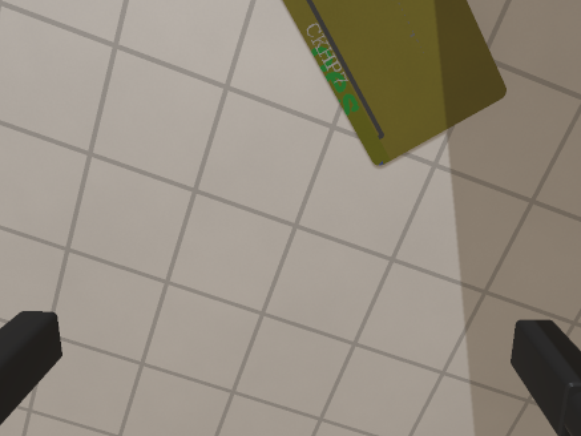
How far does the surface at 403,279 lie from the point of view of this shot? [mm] 217 millimetres from the camera.
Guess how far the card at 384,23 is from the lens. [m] Around 0.187 metres.
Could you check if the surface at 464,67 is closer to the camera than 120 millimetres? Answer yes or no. no
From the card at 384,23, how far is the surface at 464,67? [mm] Looks like 32 millimetres.
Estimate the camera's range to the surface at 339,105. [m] Estimated at 0.197 metres.
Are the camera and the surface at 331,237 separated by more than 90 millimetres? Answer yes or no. yes
